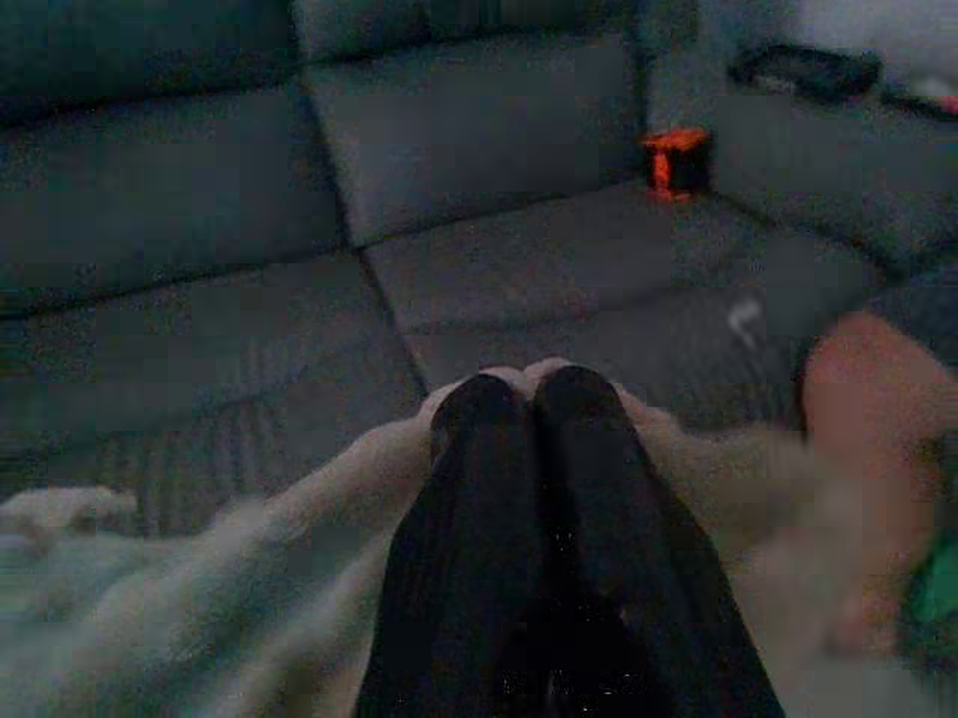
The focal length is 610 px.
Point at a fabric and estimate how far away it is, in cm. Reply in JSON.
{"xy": [443, 133], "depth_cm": 90.9}
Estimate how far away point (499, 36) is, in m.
0.941
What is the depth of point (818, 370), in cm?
63.5
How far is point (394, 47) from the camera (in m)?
0.902
